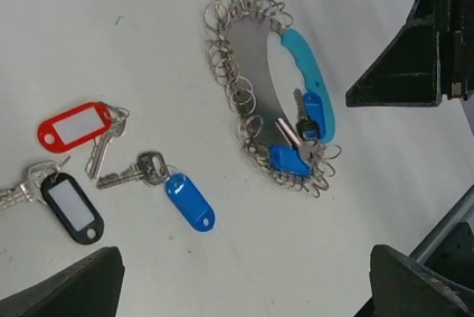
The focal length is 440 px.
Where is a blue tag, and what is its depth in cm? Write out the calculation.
Position in the image: (182, 190)
Endpoints: (170, 175), (209, 228)
Size in the image = √((209 - 170)² + (228 - 175)²) = 66 px
Actual size ≈ 4.8 cm
Distance from the camera = focal length × actual size / size in the image = 440 × 4.8 / 66 = 32.0 cm
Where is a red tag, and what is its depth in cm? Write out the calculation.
Position in the image: (70, 129)
Endpoints: (41, 142), (109, 111)
Size in the image = √((109 - 41)² + (142 - 111)²) = 75 px
Actual size ≈ 4.7 cm
Distance from the camera = focal length × actual size / size in the image = 440 × 4.7 / 75 = 27.6 cm
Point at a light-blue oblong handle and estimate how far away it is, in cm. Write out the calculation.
Position in the image: (294, 43)
Endpoints: (288, 28), (333, 135)
Size in the image = √((333 - 288)² + (135 - 28)²) = 116 px
Actual size ≈ 11.3 cm
Distance from the camera = focal length × actual size / size in the image = 440 × 11.3 / 116 = 42.9 cm
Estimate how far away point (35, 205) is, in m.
0.250
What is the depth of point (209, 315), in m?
0.310
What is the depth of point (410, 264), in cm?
12.0
